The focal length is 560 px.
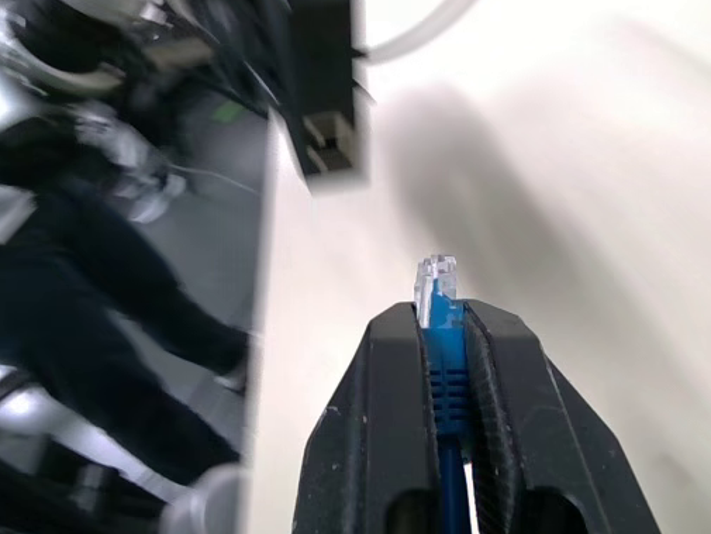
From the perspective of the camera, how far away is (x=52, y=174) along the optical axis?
31.6 centimetres

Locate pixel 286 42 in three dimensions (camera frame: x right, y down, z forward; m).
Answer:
(-0.017, -0.056, 0.138)

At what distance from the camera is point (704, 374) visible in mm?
162

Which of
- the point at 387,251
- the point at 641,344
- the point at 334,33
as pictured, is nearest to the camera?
the point at 334,33

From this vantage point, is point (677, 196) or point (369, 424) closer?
point (369, 424)

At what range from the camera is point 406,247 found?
0.872 feet

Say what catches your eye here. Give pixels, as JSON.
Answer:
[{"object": "blue Ethernet cable", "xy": [441, 355]}]

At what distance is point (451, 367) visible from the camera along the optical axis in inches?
3.31

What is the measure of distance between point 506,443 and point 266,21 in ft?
0.419

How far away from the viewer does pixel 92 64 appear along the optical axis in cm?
28.6

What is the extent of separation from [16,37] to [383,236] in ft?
0.664

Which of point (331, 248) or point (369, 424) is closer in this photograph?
point (369, 424)

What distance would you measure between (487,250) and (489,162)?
0.180 ft

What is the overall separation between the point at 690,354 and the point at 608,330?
26mm

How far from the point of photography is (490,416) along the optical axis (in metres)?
0.068

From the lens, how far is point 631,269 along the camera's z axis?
0.640ft

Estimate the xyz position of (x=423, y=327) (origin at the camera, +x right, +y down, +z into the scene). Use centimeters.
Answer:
(1.1, 1.0, 8.9)

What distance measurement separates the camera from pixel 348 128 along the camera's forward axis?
15.9 cm
